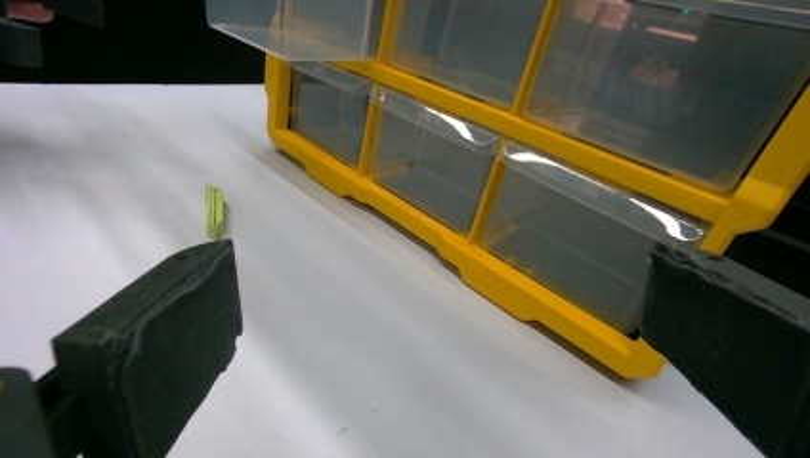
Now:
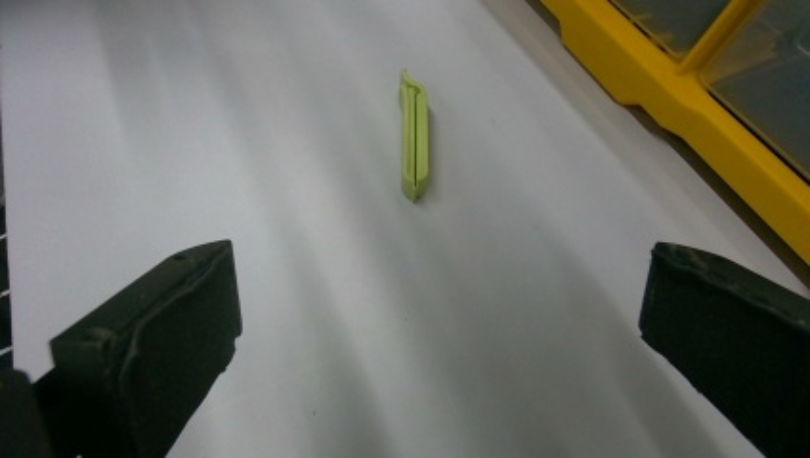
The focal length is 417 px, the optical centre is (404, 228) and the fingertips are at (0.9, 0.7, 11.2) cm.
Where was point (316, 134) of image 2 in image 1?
[149, 215]
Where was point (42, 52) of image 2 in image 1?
out of view
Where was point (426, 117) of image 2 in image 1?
[221, 199]
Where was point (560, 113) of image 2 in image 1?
[306, 202]
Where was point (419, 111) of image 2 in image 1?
[217, 197]
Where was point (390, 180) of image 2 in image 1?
[200, 232]
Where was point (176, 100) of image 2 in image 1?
[44, 203]
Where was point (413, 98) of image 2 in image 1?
[214, 193]
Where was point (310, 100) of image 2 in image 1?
[145, 201]
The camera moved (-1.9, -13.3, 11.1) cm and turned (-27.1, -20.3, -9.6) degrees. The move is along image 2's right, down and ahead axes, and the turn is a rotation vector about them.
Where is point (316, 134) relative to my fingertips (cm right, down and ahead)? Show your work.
Same point in image 1: (149, 215)
Lens distortion: small
Without the rotation = (149, 215) rotated by (27.1, 20.3, 9.6) degrees = (323, -18)
Shift in y = -18 − 134 = -152 px
Pixels from centre = -18 − 228 = -246 px
Depth = (focal length × move down − pixels from centre × move ahead) ÷ shift = (417 × (-13.3) − (-246) × 11.1) ÷ (-152) = (-5546.1 − (-2730.6)) ÷ (-152) = -2815.5 ÷ (-152) = 18.5 cm
Right of the camera = (x − centre x) × depth ÷ focal length = (316 − 404) × 18.5 ÷ 417 = -3.9 cm
Down from the camera = (y − centre y) × depth ÷ focal length = (134 − 228) × 18.5 ÷ 417 = -4.2 cm
Offset = (right, down, depth) − fingertips = (-3.9, -4.2, 18.5) − (0.9, 0.7, 11.2) = (-4.8, -4.9, 7.3) cm
Between the fingers? no
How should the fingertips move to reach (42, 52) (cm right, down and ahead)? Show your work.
Same point in image 1: out of view, so can't triangulate
Depth ≈ 19.8 cm
Right of the camera ≈ -17.3 cm
Down from the camera ≈ -8.5 cm
Offset = (right, down, depth) − fingertips = (-17.3, -8.5, 19.8) − (0.9, 0.7, 11.2) = (-18.2, -9.2, 8.6) cm
Between the fingers? no
